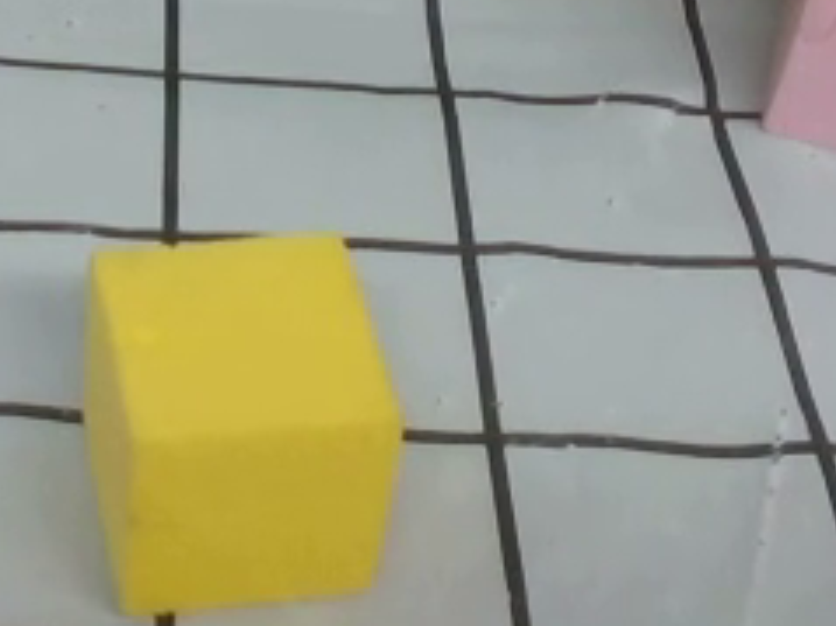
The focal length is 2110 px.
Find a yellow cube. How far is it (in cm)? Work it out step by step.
Pixel: (246, 435)
Edges: (224, 241), (260, 603)
Apparent size = sqrt((260 - 224)^2 + (603 - 241)^2) = 364 px
Physical size: about 4.9 cm
Distance = focal length * physical size / apparent size = 2110 * 4.9 / 364 = 28.4 cm
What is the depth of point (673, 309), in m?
0.335
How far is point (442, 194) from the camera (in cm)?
35.1
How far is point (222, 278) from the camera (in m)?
0.284
